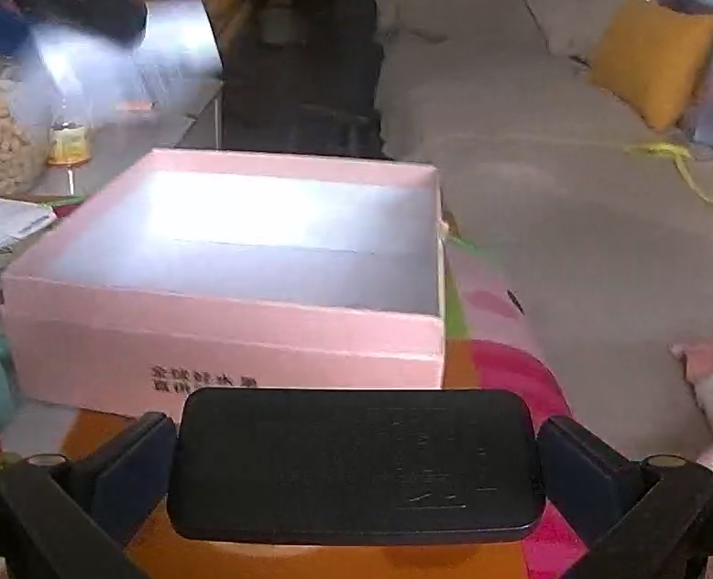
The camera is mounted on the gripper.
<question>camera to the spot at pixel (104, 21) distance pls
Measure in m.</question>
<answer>~0.187 m</answer>
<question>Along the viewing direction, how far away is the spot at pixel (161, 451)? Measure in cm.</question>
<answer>~11.6 cm</answer>
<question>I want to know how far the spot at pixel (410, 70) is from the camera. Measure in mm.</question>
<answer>~1616 mm</answer>
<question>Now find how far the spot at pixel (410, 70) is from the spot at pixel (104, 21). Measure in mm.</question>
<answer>~1515 mm</answer>
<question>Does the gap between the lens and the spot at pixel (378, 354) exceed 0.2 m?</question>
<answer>yes</answer>
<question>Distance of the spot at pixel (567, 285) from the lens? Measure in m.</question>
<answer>~0.605 m</answer>
